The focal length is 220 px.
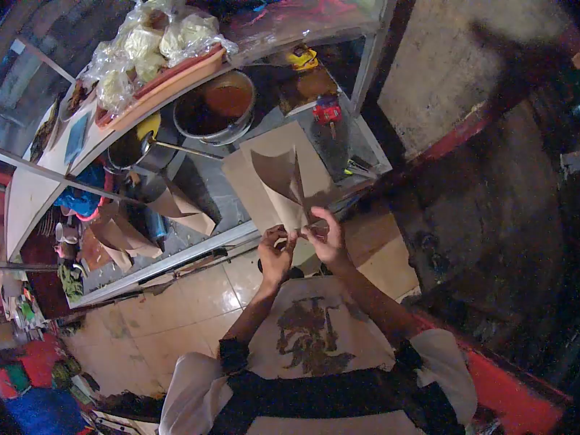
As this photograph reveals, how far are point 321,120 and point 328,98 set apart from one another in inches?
3.43

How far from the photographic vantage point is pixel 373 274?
1.467 meters

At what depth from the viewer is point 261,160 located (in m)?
0.437

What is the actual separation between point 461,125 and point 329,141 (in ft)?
1.242

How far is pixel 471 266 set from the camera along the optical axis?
120.6cm

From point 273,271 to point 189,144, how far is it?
1.621 feet

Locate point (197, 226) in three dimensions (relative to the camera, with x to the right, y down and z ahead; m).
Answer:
(-0.262, 0.028, 0.598)

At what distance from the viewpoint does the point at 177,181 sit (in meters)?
0.619

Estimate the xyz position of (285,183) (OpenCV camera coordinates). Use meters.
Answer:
(-0.008, -0.067, 0.444)

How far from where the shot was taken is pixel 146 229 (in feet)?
1.962

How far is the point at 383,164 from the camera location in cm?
59.9

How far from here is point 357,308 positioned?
1.357ft

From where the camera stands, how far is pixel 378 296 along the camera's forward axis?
42.4 centimetres

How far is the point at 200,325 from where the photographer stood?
59.72 inches

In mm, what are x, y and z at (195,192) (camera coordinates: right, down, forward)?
(-274, -71, 610)

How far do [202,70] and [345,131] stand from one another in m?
0.453

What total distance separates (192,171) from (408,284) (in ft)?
5.342
